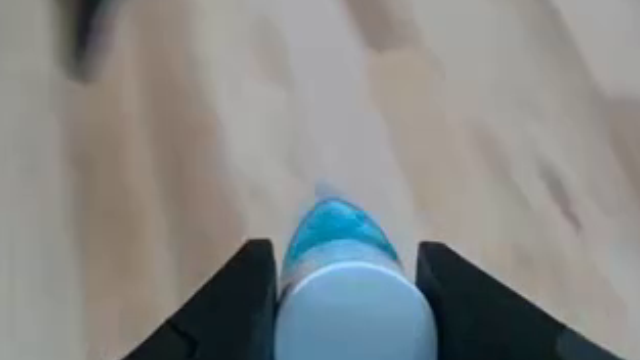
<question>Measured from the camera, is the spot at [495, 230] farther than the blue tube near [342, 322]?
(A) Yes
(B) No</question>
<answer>A</answer>
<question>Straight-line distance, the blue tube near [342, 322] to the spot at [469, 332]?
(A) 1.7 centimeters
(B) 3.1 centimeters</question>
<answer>A</answer>
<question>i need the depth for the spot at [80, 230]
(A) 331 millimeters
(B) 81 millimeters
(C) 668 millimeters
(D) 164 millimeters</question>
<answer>A</answer>
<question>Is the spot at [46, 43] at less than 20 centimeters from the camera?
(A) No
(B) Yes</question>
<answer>A</answer>
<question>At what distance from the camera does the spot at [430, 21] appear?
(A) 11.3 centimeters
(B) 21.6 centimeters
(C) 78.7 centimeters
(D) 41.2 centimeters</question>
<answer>D</answer>
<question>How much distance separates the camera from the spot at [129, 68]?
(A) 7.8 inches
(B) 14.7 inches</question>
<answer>B</answer>
